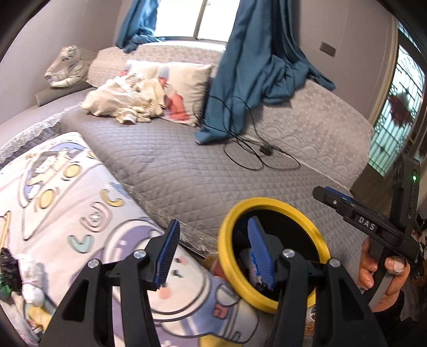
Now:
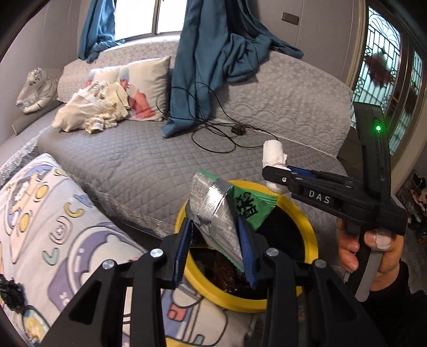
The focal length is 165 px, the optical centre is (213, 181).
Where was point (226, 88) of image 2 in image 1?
[261, 108]
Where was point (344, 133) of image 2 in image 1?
[360, 168]
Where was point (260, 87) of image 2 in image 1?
[292, 113]
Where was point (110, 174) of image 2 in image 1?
[141, 168]
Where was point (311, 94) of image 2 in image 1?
[337, 127]
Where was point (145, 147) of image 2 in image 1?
[179, 149]
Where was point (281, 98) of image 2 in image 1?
[309, 127]
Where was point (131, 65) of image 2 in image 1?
[172, 65]
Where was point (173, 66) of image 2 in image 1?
[214, 75]
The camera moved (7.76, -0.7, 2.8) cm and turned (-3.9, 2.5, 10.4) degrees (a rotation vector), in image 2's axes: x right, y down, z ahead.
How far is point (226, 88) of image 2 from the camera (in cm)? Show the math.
Match in image 1: (261, 108)
Lens distortion: too large to triangulate
Depth by eye ≈ 75.9 cm
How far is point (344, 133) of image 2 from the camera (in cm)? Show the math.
Match in image 1: (360, 168)
Lens distortion: too large to triangulate
Depth by eye ≈ 68.1 cm
